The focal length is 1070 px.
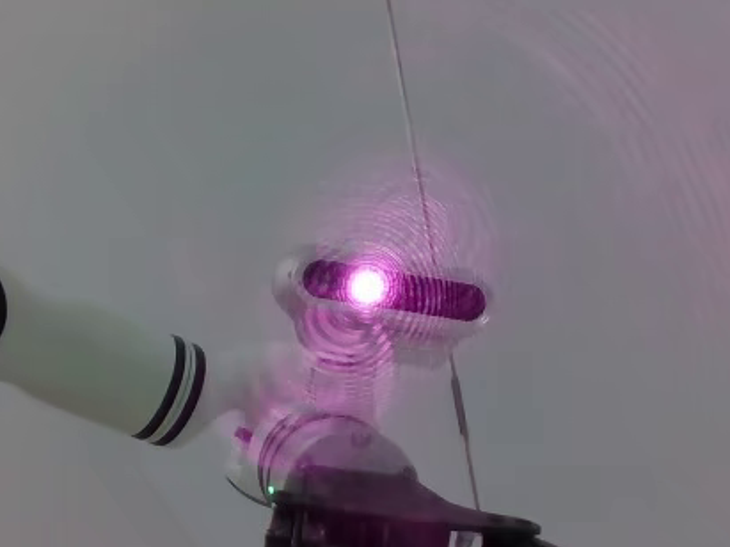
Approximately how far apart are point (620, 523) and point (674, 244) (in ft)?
0.691

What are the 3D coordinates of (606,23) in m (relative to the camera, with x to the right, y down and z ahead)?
(0.173, -0.179, 0.793)

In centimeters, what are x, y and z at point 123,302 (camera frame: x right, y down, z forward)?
(-17.3, 2.1, 76.3)

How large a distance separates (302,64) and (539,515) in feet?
1.226

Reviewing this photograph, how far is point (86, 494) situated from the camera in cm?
76.6

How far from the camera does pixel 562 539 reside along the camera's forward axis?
80.2cm

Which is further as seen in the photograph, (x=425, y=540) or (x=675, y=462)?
(x=675, y=462)

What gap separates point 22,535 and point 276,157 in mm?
328

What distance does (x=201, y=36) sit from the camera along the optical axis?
768 mm

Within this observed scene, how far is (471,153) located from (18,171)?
321mm

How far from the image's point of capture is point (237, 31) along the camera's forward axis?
2.529 feet

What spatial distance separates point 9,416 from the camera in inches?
29.80

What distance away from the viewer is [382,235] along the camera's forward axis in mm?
781

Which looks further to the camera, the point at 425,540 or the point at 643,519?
the point at 643,519

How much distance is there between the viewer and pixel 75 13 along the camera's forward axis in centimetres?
75.8

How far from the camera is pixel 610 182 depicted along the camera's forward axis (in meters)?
0.796

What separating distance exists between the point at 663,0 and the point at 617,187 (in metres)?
0.136

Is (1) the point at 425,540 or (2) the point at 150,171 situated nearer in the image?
(1) the point at 425,540

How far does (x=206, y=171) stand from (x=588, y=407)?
32.9 cm

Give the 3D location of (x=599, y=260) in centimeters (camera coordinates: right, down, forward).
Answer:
(17.2, -0.9, 79.7)

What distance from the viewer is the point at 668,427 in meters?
0.805
